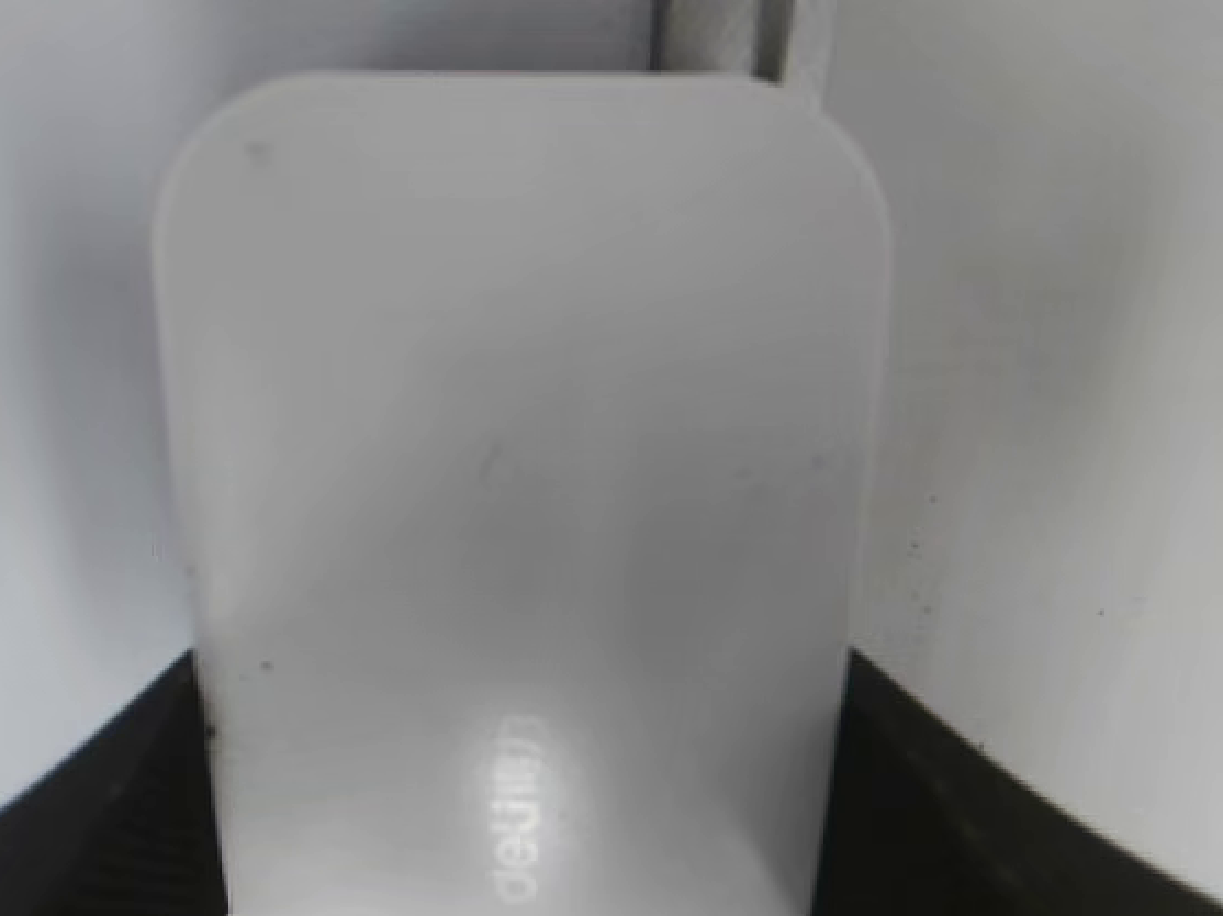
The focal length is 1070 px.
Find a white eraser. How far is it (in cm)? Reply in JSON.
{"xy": [521, 482], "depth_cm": 9.6}
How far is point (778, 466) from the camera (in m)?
0.095
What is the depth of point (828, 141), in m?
0.087
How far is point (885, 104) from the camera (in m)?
0.124
